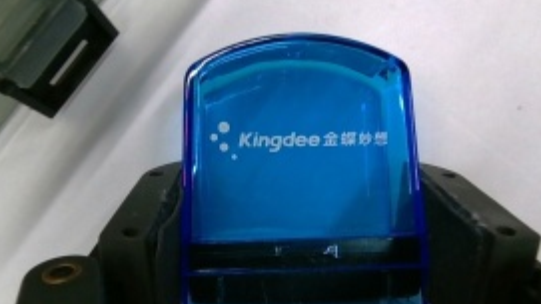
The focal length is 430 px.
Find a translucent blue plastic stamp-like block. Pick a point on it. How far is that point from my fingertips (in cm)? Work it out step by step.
Where the fingertips would meet: pixel (308, 220), depth ≈ 11.2 cm
Translucent blue plastic stamp-like block: pixel (306, 247), depth ≈ 8.1 cm
Ahead = object depth − fingertip depth = 8.1 − 11.2 = -3.1 cm
Right of the fingertips ≈ -0.3 cm
Down from the fingertips ≈ 0.3 cm
Straight-line distance = √(ahead² + right² + down²) = √((-3.1)² + (-0.3)² + 0.3²) = 3.1 cm
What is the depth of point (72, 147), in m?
0.108
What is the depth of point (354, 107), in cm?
8.5
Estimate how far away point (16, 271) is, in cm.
10.5
